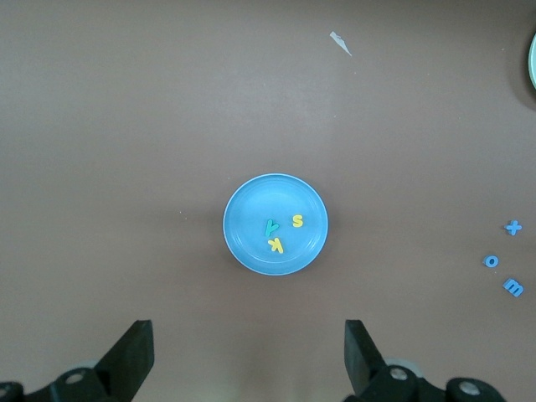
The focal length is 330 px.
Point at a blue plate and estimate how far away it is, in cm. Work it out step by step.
Pixel: (276, 215)
Endpoints: (223, 224), (327, 224)
Size in pixels = 327 - 223 = 104 px
Real size ≈ 19.7 cm
Depth = focal length * real size / size in pixels = 330 * 19.7 / 104 = 62.5 cm
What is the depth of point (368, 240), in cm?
64.4
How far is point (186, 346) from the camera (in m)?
0.69
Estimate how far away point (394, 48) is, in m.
0.58
